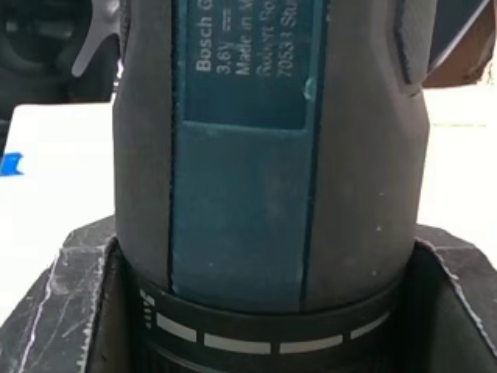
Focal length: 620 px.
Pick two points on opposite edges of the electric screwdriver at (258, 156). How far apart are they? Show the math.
Physical size ≈ 3.4 cm
Endpoints: (115, 155), (422, 158)
Size in pixels = √((422 - 115)² + (158 - 155)²) = 307 px
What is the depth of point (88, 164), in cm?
53.2
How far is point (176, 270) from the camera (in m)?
0.07
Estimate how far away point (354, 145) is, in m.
0.06
